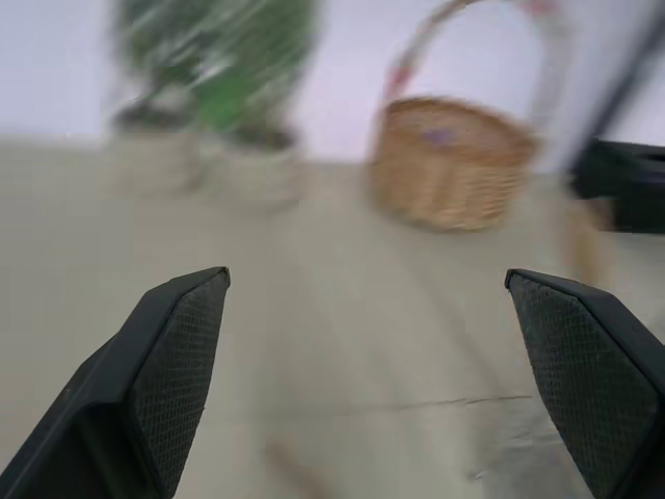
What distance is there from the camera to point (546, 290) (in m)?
0.09

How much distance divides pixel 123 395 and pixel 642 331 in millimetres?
81

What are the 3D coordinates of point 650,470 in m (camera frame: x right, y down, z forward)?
(0.048, 0.033, 0.061)

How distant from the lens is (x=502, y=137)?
0.55 meters

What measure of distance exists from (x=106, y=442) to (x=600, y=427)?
0.08 metres

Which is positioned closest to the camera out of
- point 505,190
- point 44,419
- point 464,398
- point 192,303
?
point 44,419

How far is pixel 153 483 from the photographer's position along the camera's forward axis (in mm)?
65

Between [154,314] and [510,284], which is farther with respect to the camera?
[510,284]

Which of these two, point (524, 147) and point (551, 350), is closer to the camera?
point (551, 350)

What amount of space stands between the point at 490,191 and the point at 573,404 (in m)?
0.44

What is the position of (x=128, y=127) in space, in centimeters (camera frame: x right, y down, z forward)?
(-22.8, -14.1, 45.8)

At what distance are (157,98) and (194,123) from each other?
0.152 ft

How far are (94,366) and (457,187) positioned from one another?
449 millimetres

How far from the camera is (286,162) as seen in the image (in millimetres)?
484

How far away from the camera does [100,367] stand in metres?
0.06

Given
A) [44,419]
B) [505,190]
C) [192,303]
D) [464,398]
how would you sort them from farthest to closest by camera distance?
[505,190] > [464,398] > [192,303] > [44,419]

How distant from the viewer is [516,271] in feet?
0.33

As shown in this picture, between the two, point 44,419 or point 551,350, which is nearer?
point 44,419

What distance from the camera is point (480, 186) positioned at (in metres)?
0.47

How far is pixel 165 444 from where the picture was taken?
2.63 inches

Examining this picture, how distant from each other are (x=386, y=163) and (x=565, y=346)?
0.43 meters

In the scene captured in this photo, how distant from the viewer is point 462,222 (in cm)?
49.2

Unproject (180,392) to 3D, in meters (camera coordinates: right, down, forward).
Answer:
(-0.027, 0.025, 0.072)
